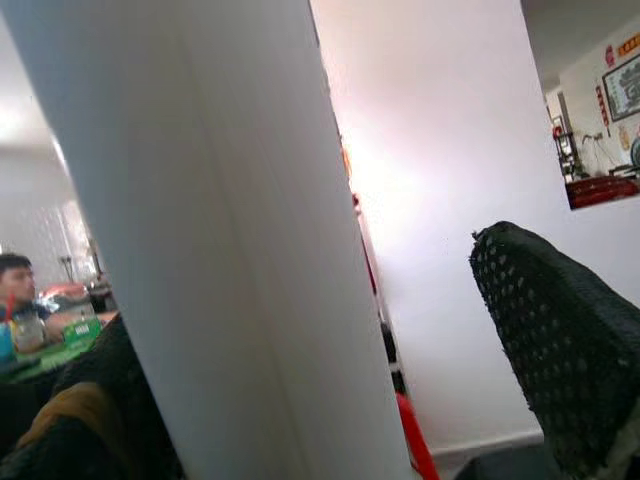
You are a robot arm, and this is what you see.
### how much deeper in the frame is the spot at pixel (496, 268) than the spot at pixel (153, 189)
0.031 meters behind.

### Estimate the real-world distance between the spot at pixel (581, 324) and the spot at pixel (314, 52).
Just about 0.062 meters.

### I'm checking: the spot at pixel (311, 189) further than 0.05 meters from the camera? (Y/N)
Y

